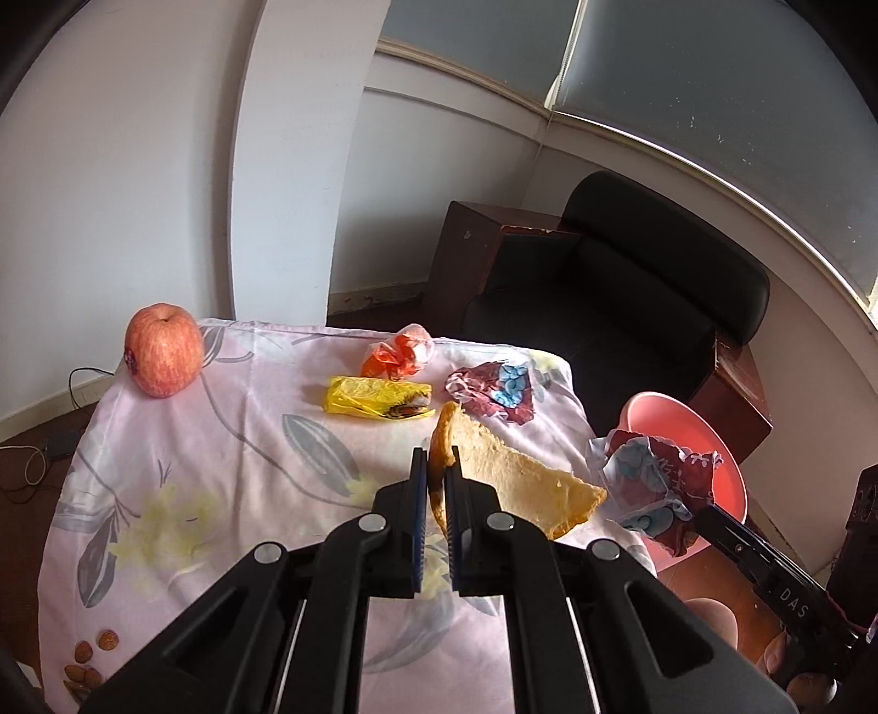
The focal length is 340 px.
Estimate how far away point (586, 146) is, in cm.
107.6
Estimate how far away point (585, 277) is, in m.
1.02
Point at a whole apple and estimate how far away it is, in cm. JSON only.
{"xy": [163, 338], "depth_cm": 21.0}
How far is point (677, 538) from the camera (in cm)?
15.3
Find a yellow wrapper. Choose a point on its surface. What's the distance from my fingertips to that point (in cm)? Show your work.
Where the fingertips would meet: pixel (435, 461), depth ≈ 13.1 cm
Yellow wrapper: pixel (367, 397), depth ≈ 28.5 cm
Forward = object depth - fingertip depth = 28.5 - 13.1 = 15.4 cm
Right of the fingertips ≈ -5.9 cm
Down from the fingertips ≈ -1.3 cm
Total distance = sqrt(forward^2 + right^2 + down^2) = sqrt(15.4^2 + (-5.9)^2 + (-1.3)^2) = 16.5 cm
